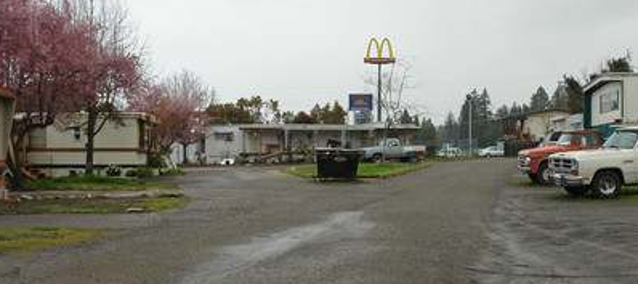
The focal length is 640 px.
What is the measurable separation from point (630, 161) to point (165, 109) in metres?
35.5

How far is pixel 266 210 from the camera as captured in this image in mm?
14569

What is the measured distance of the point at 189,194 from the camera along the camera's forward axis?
19938 millimetres

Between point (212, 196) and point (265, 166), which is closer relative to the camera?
point (212, 196)

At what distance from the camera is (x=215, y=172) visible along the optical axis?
37213 millimetres

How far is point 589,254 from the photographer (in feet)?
27.3

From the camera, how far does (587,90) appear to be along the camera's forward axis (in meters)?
37.4

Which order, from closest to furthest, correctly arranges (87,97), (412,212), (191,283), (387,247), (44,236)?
(191,283) < (387,247) < (44,236) < (412,212) < (87,97)

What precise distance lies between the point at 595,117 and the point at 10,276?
3518cm

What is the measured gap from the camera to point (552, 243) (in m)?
9.42

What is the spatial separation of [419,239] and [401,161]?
116 ft

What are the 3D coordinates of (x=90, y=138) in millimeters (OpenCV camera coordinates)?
(-9899, -140, 28157)

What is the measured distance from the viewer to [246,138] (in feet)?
187

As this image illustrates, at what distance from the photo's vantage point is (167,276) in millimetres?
7181

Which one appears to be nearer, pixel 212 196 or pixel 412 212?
pixel 412 212

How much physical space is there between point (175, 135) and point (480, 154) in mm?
37470

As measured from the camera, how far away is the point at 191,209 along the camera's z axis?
15.4m

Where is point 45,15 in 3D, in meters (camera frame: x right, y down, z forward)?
(-8.83, -4.10, 21.01)

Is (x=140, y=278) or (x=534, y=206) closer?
(x=140, y=278)

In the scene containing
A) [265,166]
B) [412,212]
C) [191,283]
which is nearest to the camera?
[191,283]

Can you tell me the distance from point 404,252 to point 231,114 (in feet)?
223

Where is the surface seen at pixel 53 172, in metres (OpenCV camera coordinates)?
(-12.78, 1.47, 31.37)

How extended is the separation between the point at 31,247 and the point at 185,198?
8.81 m
